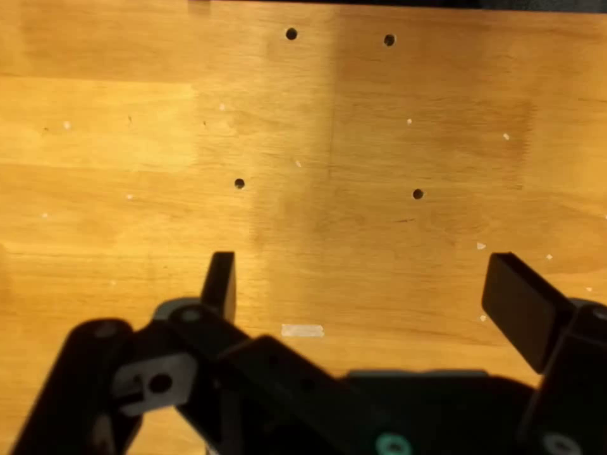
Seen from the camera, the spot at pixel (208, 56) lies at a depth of 39.7 centimeters.
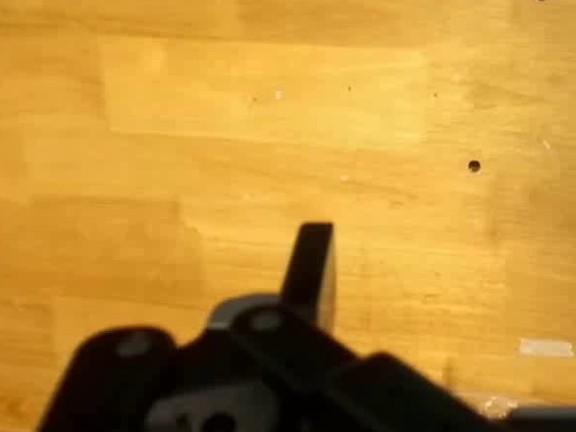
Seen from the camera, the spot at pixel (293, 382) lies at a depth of 10.0 centimeters.
